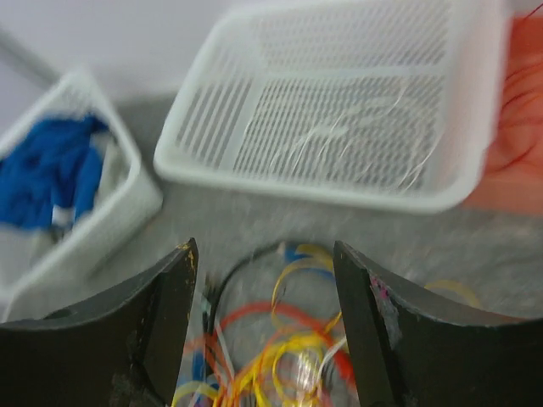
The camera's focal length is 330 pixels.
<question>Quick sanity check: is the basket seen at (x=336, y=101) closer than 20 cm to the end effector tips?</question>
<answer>No</answer>
